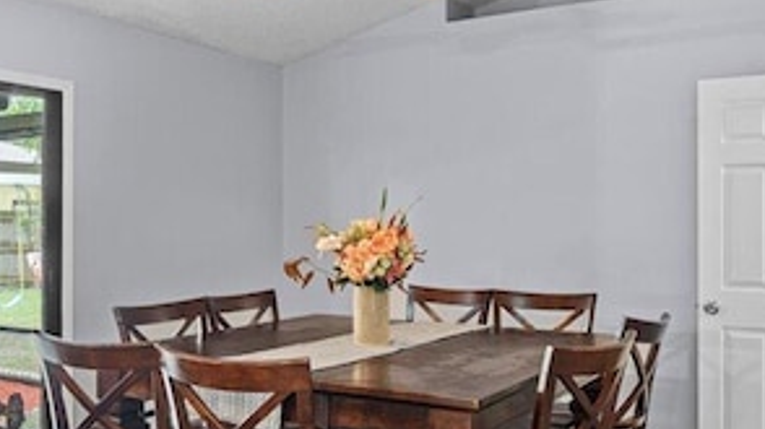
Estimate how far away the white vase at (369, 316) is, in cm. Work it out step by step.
Endpoints: (371, 286), (371, 347)
Actual span ≈ 21.0 cm
Apparent span = 347 - 286 = 61 px
Focal length ≈ 880 px
Depth = focal length · actual span / apparent span = 880 · 21.0 / 61 = 303.0 cm
